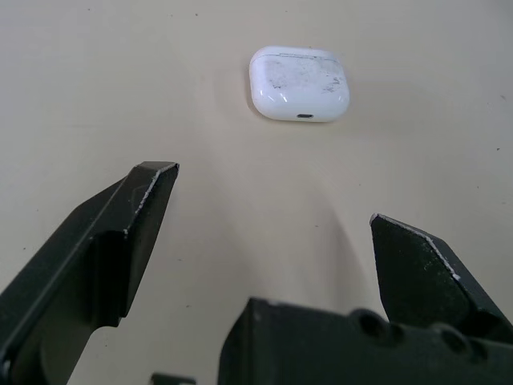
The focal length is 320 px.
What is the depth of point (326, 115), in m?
0.14
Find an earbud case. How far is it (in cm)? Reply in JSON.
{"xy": [298, 83], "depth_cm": 13.9}
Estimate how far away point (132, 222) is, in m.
0.06
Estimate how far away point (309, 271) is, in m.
0.12
